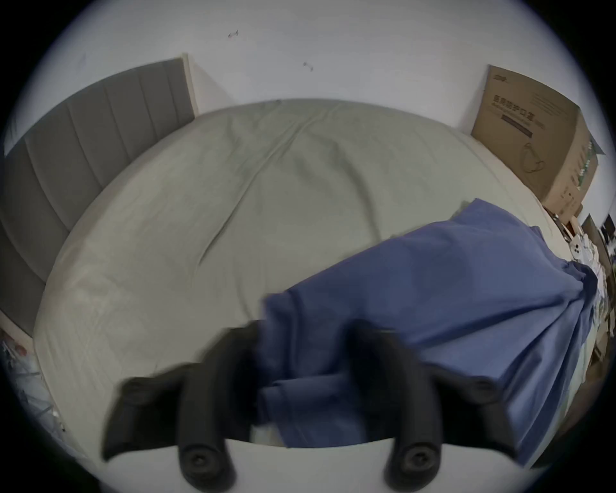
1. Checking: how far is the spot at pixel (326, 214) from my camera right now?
16.8cm.
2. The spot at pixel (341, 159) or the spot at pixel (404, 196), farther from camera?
The spot at pixel (341, 159).
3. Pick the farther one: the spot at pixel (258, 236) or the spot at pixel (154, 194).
The spot at pixel (154, 194).
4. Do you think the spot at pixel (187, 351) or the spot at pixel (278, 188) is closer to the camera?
The spot at pixel (187, 351).
